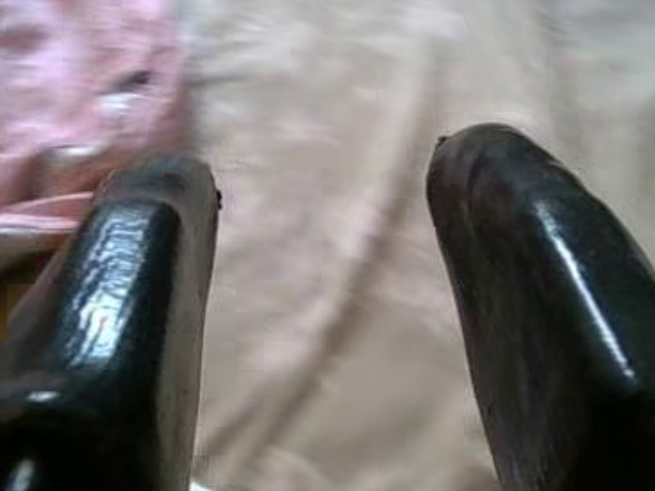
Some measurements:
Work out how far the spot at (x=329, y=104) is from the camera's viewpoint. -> about 53 centimeters
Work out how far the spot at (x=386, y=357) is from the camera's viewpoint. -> about 42 centimeters
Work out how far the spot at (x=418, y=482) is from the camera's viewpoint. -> about 38 centimeters
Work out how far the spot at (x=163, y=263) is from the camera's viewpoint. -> about 7 centimeters
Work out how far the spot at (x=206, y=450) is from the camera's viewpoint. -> about 38 centimeters
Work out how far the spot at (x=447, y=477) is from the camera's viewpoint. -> about 38 centimeters
